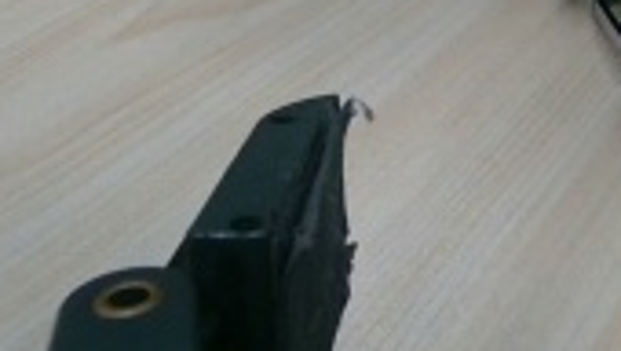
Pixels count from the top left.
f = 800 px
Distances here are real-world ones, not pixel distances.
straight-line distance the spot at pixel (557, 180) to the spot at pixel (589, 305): 3.7 centimeters
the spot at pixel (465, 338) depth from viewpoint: 17.7 centimeters
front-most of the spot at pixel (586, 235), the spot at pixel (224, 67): the spot at pixel (586, 235)
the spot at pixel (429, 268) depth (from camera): 18.8 centimeters
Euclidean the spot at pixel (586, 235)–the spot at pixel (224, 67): 10.8 centimeters
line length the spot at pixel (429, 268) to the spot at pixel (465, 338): 1.9 centimeters
